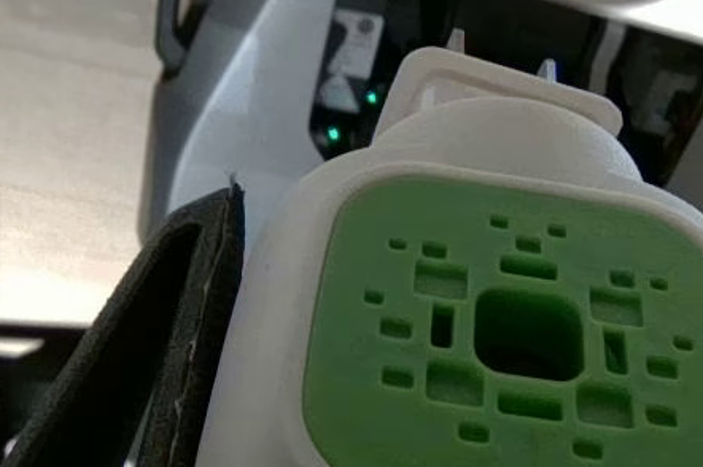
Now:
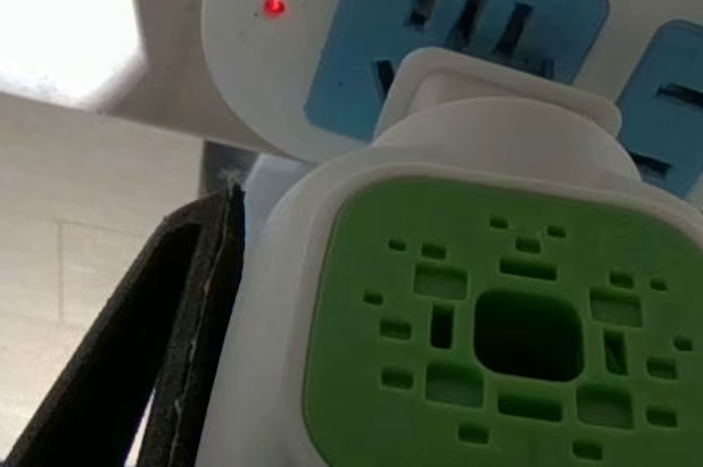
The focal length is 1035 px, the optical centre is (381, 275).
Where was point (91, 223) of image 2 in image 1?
[29, 186]
